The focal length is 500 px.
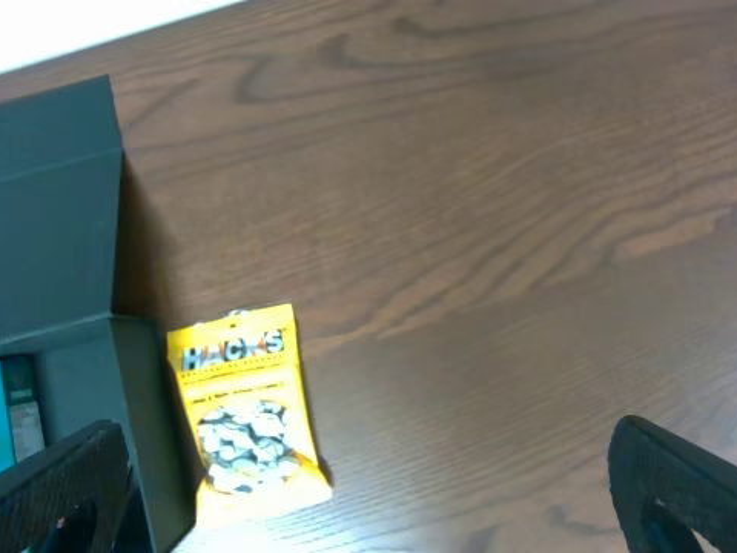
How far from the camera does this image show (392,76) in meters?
0.47

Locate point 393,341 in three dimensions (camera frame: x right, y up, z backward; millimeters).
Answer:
(22, -58, -443)

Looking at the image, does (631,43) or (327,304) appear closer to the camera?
(327,304)

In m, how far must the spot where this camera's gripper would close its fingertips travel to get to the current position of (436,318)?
0.36

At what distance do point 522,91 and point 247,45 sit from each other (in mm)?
267

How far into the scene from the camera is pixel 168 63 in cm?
47.4

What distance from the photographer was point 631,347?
44.3 cm

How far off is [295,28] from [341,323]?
0.944ft

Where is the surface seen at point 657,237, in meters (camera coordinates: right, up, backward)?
(0.263, 0.036, -0.454)

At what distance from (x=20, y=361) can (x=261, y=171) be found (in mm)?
265

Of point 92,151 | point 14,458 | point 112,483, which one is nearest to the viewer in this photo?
point 112,483

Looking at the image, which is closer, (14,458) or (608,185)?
(14,458)

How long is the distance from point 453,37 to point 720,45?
0.839 ft

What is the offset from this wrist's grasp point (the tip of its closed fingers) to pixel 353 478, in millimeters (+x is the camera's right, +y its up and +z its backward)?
(-11, -140, -335)

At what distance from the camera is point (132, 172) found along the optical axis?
46.1 cm

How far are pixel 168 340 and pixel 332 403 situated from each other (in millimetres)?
156

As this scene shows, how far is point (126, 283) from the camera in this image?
449 mm

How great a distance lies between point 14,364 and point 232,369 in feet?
0.60

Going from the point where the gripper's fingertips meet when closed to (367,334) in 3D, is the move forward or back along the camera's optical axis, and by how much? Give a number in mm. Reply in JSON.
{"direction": "forward", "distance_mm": 349}

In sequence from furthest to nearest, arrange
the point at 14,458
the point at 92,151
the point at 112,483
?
1. the point at 92,151
2. the point at 14,458
3. the point at 112,483

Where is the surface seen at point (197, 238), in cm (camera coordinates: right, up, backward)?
(-15.7, 3.5, -45.4)

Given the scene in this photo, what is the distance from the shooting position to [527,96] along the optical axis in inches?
18.51

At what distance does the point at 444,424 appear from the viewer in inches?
17.12

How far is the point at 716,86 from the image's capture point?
471 millimetres

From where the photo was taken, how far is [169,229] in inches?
17.91

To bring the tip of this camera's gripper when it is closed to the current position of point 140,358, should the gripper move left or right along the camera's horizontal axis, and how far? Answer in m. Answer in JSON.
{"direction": "left", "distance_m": 0.181}

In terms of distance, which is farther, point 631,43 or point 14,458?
point 631,43
